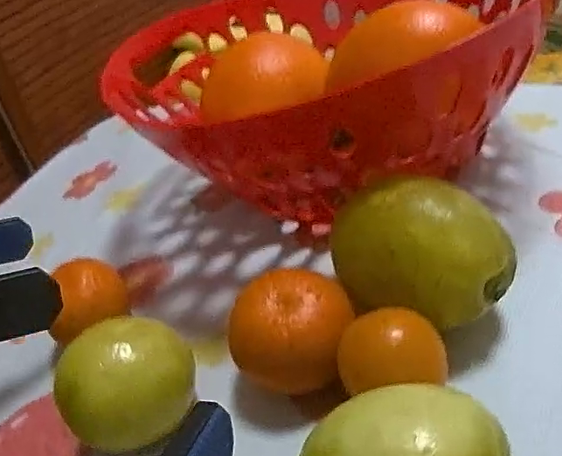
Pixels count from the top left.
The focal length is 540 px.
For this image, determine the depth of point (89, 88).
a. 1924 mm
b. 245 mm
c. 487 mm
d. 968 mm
d
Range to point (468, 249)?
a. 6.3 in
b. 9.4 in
a
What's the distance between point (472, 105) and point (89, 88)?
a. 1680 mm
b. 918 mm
b
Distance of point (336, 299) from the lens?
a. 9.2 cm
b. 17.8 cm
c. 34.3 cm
b
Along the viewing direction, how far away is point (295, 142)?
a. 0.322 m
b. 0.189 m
b
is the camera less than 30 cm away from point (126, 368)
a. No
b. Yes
b
